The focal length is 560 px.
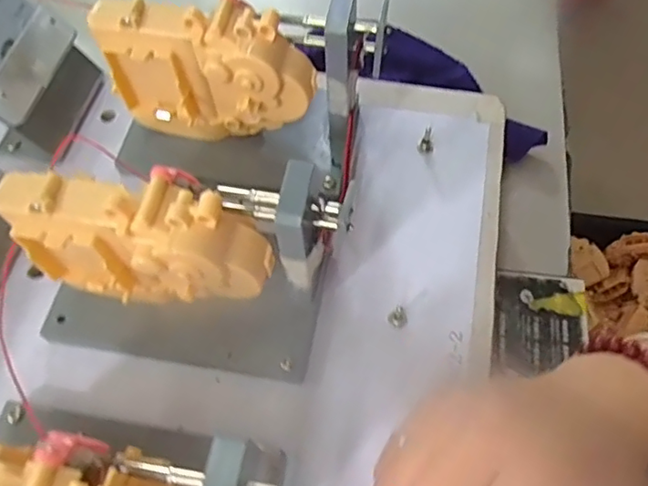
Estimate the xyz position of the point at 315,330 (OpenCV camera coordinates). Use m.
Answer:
(-0.004, 0.041, 0.261)

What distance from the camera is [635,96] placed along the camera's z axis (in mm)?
1514

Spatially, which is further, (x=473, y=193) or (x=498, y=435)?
(x=473, y=193)

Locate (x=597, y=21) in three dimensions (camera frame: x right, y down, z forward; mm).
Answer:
(741, -600, 1512)

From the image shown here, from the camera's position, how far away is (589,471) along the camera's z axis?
0.540 feet

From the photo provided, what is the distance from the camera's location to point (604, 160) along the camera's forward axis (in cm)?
158.6

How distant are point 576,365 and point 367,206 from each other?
12.8 centimetres

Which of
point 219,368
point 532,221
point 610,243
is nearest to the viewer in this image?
point 219,368

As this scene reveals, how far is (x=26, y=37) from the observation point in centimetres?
29.7

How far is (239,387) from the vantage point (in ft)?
0.83

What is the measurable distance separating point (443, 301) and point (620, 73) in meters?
1.54

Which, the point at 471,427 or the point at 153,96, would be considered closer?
the point at 471,427

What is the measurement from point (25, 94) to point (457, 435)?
26.3 cm

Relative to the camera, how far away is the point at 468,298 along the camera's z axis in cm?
26.7

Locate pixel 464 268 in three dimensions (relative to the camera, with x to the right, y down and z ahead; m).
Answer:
(0.069, 0.013, 0.273)

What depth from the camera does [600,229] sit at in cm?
98.6

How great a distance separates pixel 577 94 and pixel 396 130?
1.48m

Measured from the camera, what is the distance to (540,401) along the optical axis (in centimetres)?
18.3

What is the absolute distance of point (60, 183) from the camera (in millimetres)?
212

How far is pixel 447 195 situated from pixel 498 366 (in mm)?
107

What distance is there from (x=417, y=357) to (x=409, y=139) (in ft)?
0.42

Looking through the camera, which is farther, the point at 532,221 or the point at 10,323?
the point at 532,221

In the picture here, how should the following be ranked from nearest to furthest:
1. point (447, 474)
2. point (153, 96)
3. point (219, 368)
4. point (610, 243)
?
point (447, 474) → point (219, 368) → point (153, 96) → point (610, 243)
